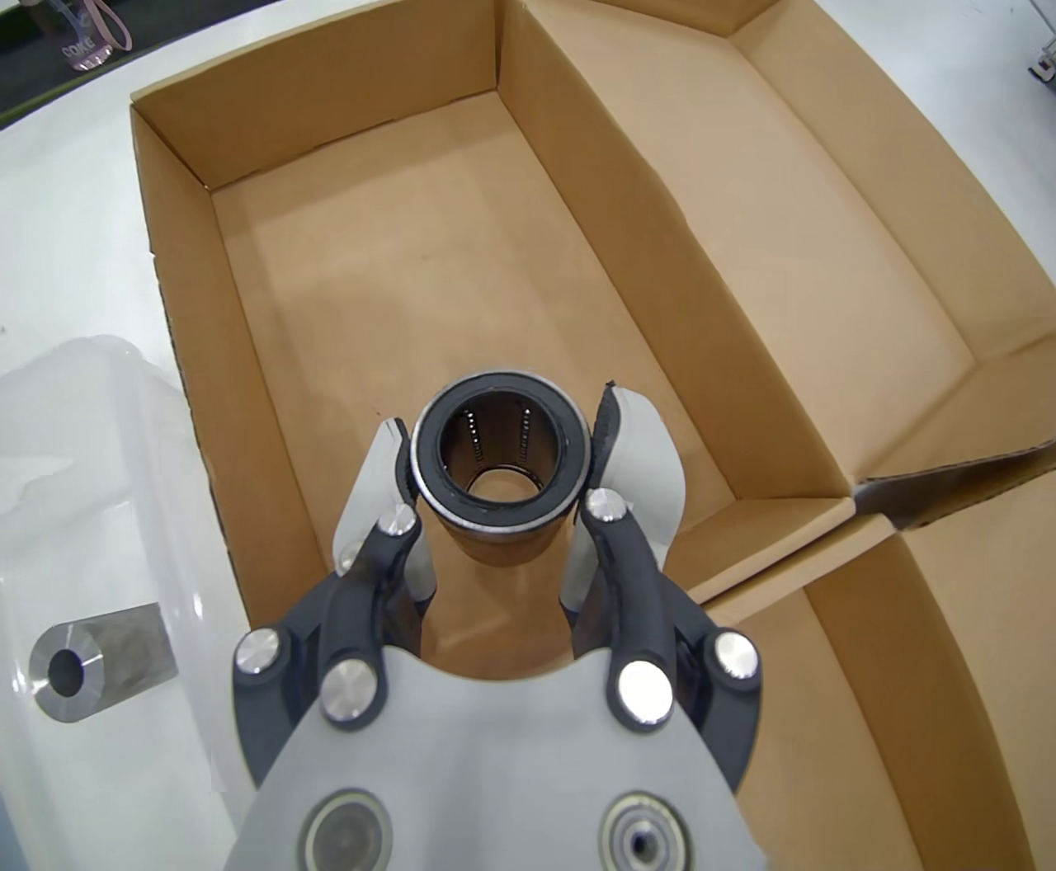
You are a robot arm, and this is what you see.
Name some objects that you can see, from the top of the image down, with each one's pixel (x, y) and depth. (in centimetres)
1. brown cardboard box: [770, 176], 20.3 cm
2. brown cardboard box: [349, 221], 23.6 cm

